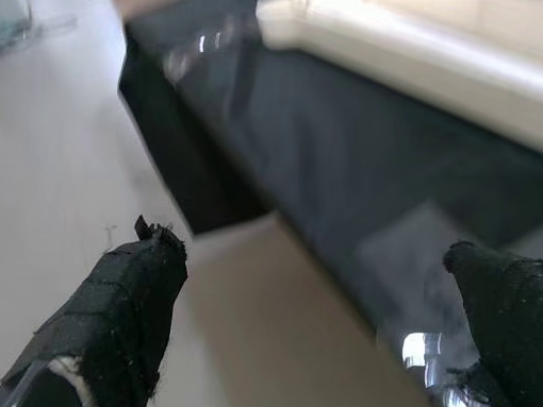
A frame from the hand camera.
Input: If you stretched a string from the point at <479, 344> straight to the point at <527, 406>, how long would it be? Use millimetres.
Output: approx 18 millimetres
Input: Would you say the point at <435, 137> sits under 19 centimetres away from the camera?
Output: no
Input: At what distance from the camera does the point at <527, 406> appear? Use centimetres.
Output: The depth is 7.3 centimetres.
